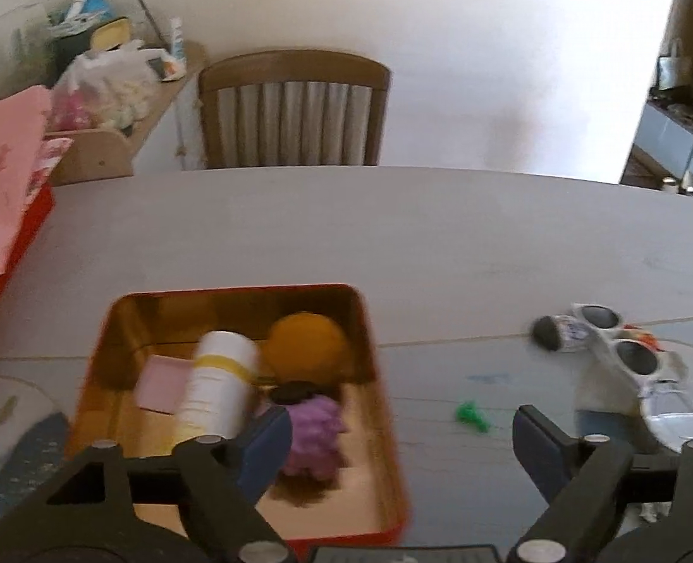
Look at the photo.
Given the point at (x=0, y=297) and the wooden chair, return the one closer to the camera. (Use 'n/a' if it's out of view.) the point at (x=0, y=297)
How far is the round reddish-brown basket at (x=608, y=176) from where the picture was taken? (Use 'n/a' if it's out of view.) n/a
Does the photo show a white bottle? yes
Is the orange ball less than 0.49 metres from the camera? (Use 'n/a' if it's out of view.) yes
